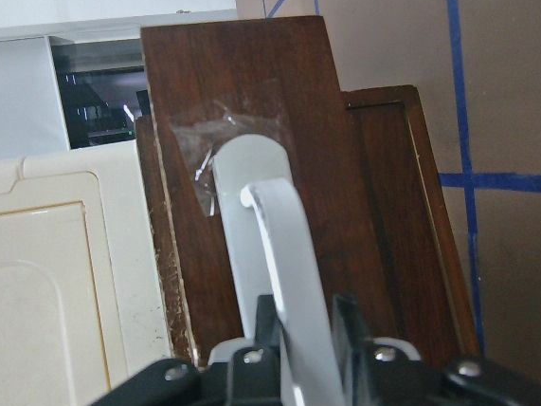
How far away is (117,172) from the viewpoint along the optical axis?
10.60 inches

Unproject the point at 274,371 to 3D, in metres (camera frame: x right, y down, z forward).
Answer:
(0.001, 0.038, 0.101)

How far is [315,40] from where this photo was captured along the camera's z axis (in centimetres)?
18.3

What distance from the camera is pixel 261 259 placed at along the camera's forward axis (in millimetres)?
152

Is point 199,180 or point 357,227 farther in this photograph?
point 357,227

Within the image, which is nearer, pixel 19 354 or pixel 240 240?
pixel 240 240

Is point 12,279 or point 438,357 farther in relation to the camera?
point 438,357

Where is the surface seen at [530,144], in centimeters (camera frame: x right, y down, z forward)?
(12.9, -2.9, 21.9)

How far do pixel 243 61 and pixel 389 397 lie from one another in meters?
0.14

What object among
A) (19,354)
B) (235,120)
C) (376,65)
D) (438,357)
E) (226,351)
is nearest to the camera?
(226,351)

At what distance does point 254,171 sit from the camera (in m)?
0.15

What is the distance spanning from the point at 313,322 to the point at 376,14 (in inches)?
11.32

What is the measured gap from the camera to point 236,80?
0.18m

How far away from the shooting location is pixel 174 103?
171 millimetres

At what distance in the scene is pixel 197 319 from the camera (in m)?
0.17

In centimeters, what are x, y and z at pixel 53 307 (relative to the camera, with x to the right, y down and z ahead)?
(-12.4, 6.0, 25.4)

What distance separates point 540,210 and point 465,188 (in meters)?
0.06

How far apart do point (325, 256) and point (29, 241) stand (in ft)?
0.58

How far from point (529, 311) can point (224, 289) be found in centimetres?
17.5

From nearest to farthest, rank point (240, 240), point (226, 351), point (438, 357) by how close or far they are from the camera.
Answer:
point (226, 351) → point (240, 240) → point (438, 357)

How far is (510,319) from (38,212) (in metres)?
0.28

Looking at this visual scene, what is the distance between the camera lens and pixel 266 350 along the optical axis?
0.364ft

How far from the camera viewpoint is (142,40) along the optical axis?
0.17 meters
